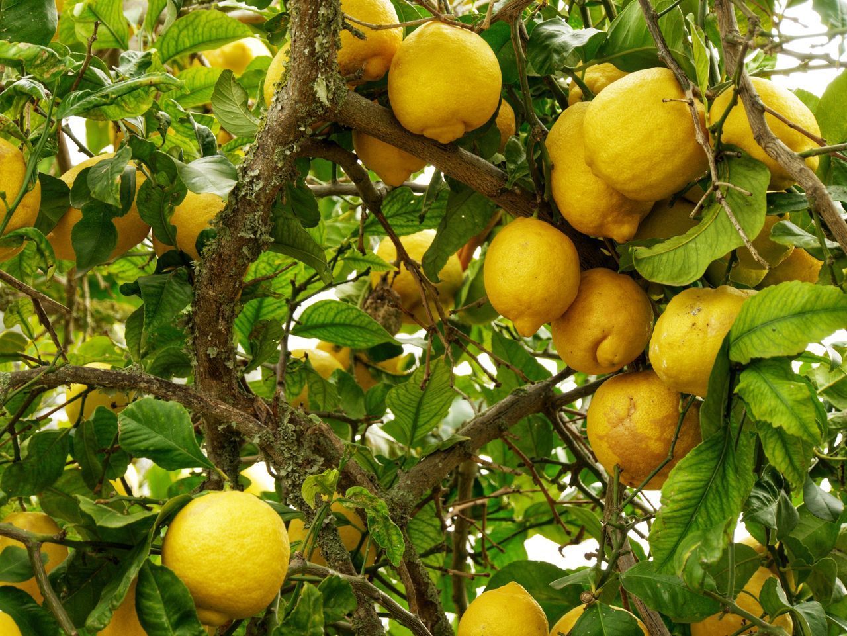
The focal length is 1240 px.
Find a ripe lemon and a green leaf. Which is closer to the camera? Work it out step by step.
Ripe lemon: pixel (587, 187), depth ≈ 78.1 cm
Green leaf: pixel (711, 229), depth ≈ 70.7 cm
Depths: 70.7 < 78.1
Closer: green leaf
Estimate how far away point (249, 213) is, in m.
0.775
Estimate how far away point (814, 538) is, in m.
0.825
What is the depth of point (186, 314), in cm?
81.1
